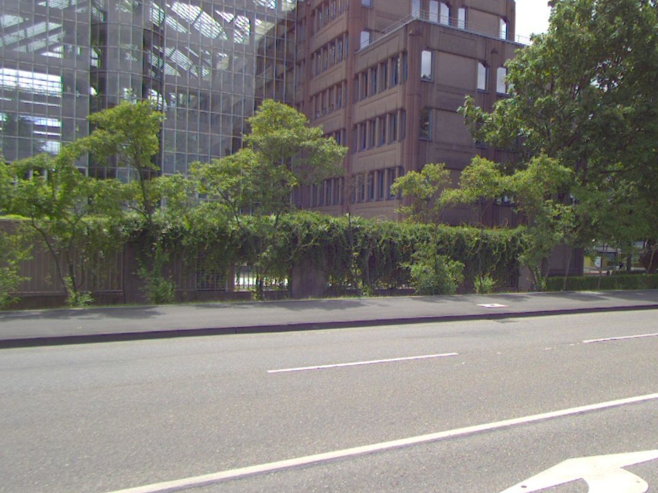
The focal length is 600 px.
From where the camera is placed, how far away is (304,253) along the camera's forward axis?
718 inches

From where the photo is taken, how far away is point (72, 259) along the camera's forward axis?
1637 centimetres

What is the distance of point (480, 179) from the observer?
1851cm

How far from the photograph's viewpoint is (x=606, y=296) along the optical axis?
55.2ft

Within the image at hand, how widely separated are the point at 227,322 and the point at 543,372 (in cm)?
575

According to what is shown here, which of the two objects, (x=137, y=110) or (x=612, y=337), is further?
(x=137, y=110)

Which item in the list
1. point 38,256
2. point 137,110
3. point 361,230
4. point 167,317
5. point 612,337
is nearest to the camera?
point 612,337

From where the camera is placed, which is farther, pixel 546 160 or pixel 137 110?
pixel 546 160

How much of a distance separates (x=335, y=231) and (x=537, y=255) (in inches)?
368

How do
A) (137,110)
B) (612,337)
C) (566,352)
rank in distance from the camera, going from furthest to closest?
(137,110) → (612,337) → (566,352)

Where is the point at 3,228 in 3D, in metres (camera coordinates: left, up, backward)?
(8.10, 0.42, -15.65)

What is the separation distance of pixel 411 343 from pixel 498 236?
13.1 metres

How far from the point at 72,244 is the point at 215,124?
29.8 m

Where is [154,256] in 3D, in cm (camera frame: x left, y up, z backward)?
(406, -23, -1435)

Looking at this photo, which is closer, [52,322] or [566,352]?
[566,352]

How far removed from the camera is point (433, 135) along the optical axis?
3193 centimetres

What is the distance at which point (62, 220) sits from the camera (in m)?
15.2

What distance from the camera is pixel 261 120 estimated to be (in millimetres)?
16084

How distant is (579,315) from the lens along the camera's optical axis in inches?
537

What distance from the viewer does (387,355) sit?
27.5 ft

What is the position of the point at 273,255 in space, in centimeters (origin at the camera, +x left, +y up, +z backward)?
(157, -26, -1737)

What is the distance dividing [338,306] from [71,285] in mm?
7711

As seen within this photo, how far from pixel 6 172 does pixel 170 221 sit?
4501 millimetres
